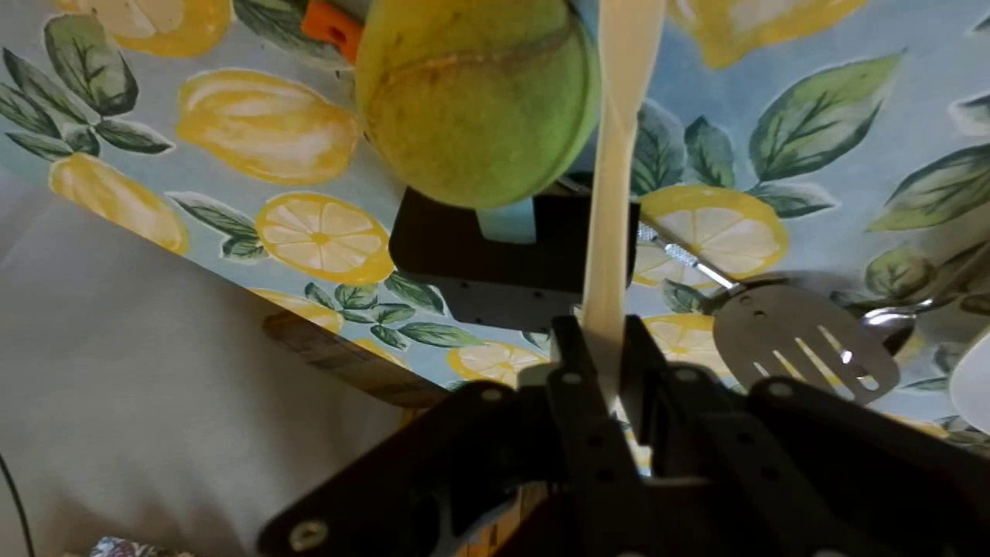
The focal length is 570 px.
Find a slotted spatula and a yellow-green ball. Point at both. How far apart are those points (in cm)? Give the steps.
Slotted spatula: pixel (805, 340), depth: about 27.8 cm
Yellow-green ball: pixel (479, 100), depth: about 13.1 cm
Difference across the image: about 17.0 cm
Depth difference = 27.8 - 13.1 = 14.7 cm
Distance = sqrt(difference across the image^2 + depth difference^2) = sqrt(17.0^2 + 14.7^2) = 22.5 cm
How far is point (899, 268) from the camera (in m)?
0.249
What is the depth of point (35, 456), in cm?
101.9
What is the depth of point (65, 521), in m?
1.023
